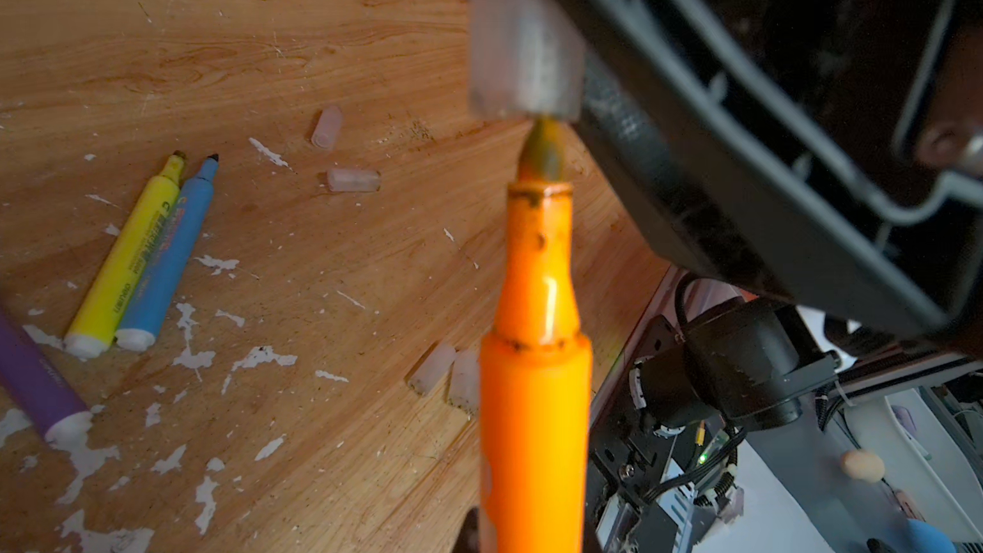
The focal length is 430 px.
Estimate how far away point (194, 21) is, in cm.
31.7
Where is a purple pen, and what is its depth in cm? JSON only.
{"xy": [18, 358], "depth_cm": 17.8}
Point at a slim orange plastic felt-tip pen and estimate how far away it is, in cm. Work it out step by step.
Position in the image: (534, 345)
Endpoints: (481, 400), (588, 401)
Size in the image = √((588 − 481)² + (401 − 400)²) = 107 px
True size ≈ 1.4 cm
Depth = focal length × true size ÷ size in the image = 430 × 1.4 ÷ 107 = 5.6 cm
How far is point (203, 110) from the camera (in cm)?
28.9
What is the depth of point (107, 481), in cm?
18.6
